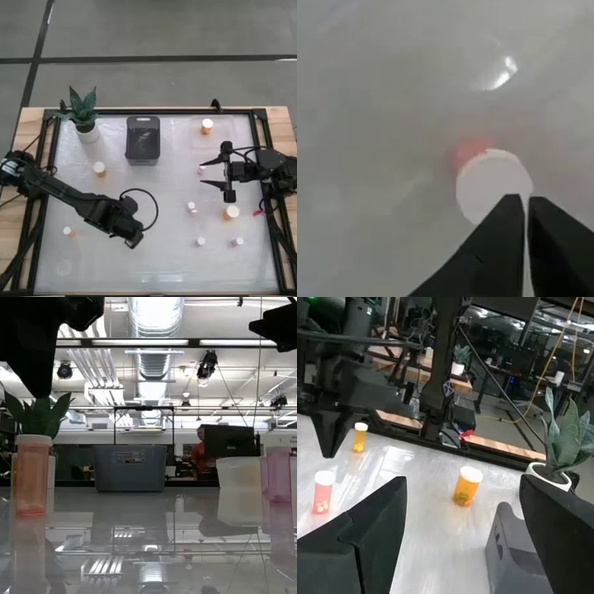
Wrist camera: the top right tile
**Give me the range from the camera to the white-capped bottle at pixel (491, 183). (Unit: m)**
0.151 m

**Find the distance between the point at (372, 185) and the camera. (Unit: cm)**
21.3 cm

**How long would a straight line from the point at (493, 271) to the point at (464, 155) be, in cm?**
14.4 cm

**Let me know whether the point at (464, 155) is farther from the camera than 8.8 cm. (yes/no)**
yes

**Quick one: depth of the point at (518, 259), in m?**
0.072 m

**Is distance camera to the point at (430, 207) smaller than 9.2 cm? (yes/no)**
no

